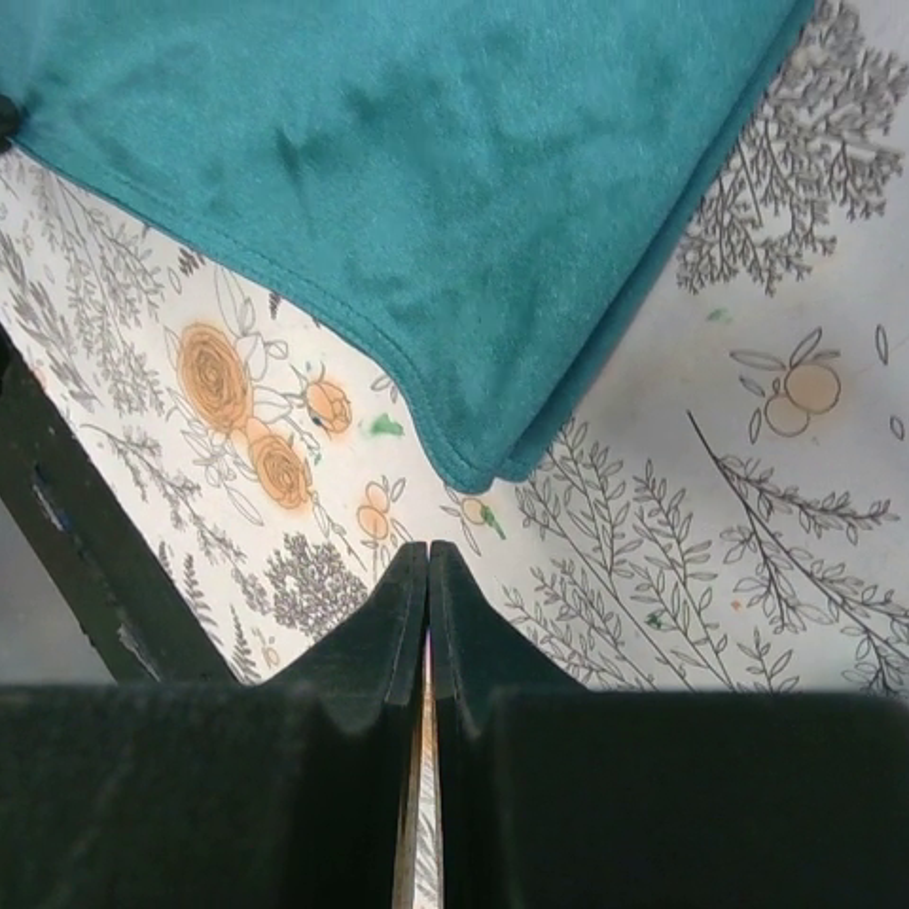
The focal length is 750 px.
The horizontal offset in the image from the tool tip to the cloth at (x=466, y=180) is 0.8 centimeters right.
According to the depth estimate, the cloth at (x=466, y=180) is 16.7 centimeters from the camera.
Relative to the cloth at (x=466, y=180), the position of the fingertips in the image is lower.
